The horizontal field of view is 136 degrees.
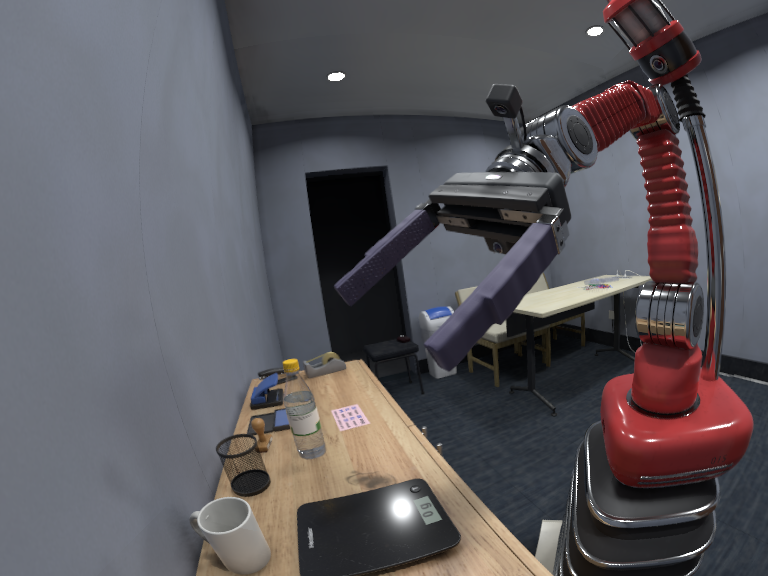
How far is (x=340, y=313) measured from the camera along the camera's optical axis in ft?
13.687

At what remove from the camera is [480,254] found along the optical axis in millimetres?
3241

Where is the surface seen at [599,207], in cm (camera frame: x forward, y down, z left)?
(264.6, -79.4, -212.6)

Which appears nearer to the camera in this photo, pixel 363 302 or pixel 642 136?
pixel 642 136

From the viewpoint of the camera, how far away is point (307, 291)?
2.794 metres

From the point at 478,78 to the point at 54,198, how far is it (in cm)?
288.8

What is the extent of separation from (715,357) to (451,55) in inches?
93.06

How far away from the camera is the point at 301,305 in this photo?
9.139 ft

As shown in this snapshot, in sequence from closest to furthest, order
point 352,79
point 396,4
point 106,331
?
point 106,331
point 396,4
point 352,79

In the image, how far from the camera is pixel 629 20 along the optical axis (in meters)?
0.367

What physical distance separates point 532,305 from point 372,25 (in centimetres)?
203.3

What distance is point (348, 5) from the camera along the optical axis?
1279 mm

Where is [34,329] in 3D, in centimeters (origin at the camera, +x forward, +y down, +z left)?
(16.1, 3.6, 30.3)

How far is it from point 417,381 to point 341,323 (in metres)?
1.562

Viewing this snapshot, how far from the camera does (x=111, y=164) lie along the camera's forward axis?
318 mm

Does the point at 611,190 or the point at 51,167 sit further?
the point at 611,190

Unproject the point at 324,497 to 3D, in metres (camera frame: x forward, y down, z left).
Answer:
(0.477, 0.365, 0.104)

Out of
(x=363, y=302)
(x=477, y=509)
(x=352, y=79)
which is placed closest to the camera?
(x=477, y=509)

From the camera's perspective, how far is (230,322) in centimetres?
101.1

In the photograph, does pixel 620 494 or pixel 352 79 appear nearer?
pixel 620 494

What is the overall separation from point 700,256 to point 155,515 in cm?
315.5

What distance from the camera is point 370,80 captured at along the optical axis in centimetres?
218.5

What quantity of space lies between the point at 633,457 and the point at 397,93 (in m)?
2.885
